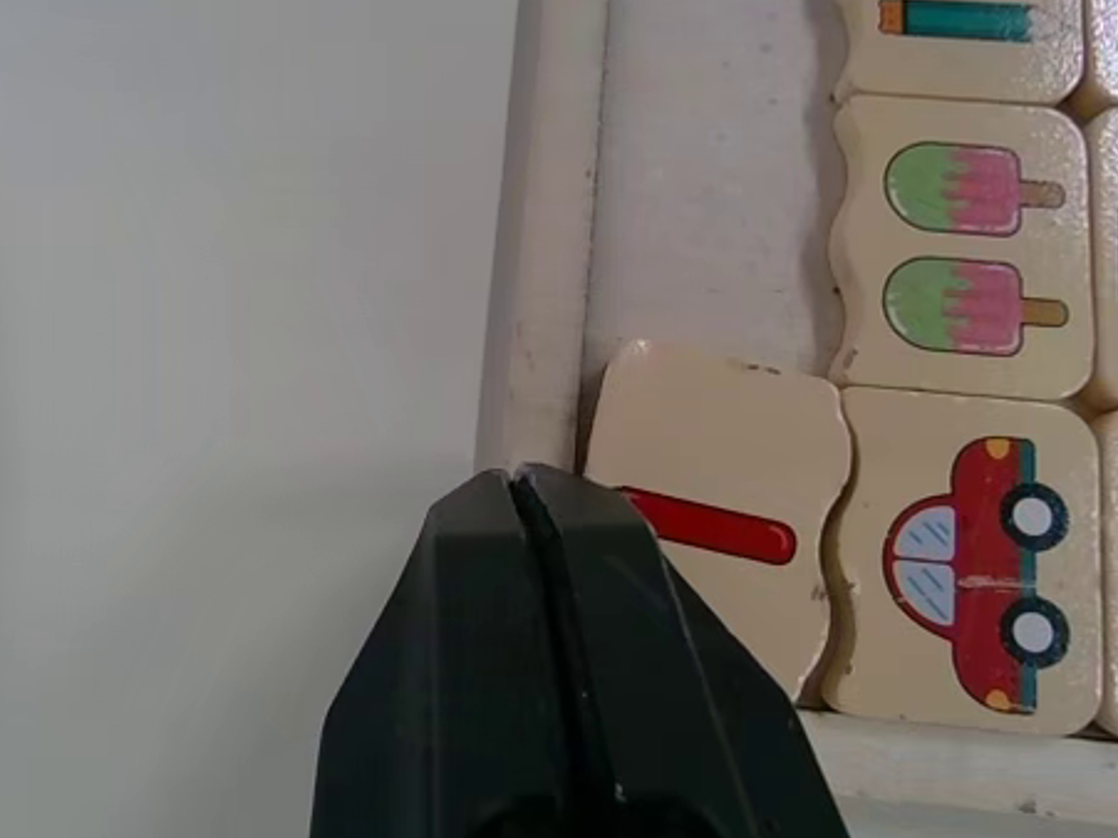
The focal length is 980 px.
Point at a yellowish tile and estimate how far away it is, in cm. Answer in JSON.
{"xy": [965, 536], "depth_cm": 10.2}
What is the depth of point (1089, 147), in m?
0.11
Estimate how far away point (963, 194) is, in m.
0.11
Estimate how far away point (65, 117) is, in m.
0.12
